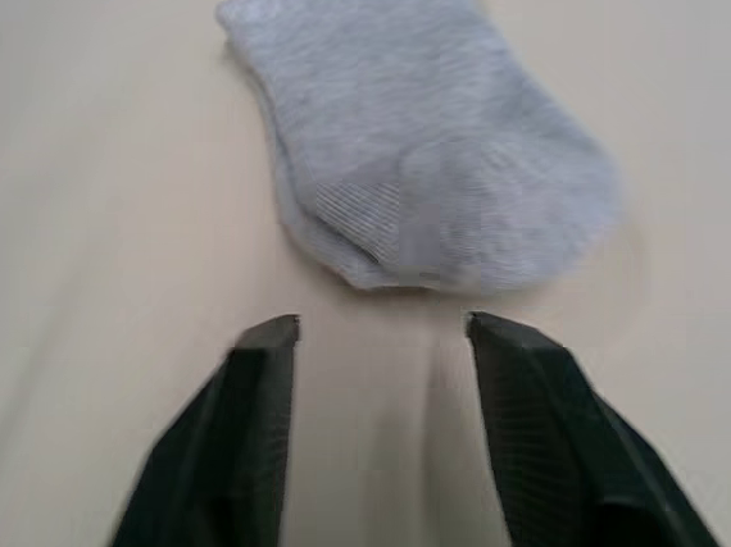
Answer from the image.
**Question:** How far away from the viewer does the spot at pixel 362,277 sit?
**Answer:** 13.0 centimeters

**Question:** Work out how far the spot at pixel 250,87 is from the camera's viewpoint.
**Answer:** 19.9 centimeters

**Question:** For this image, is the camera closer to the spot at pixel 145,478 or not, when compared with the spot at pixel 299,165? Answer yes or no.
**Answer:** Yes

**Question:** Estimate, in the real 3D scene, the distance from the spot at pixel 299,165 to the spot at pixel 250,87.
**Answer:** 5.8 centimeters

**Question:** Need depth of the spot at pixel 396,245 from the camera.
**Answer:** 12.0 centimeters

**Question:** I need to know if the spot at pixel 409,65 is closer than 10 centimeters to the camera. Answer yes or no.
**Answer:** No

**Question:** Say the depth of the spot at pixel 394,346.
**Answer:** 12.6 centimeters

